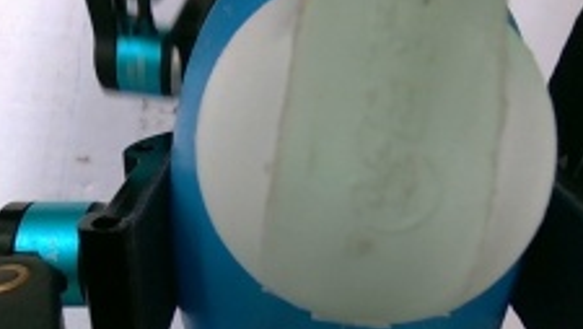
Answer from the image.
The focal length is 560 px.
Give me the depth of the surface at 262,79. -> Around 2.7 inches
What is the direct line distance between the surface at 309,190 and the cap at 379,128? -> Around 0.4 inches
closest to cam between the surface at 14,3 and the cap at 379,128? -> The cap at 379,128
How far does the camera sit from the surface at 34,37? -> Around 12.3 inches
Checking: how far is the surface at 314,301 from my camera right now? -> Around 2.7 inches
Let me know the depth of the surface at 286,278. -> Around 2.6 inches
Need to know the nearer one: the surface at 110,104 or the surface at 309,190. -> The surface at 309,190
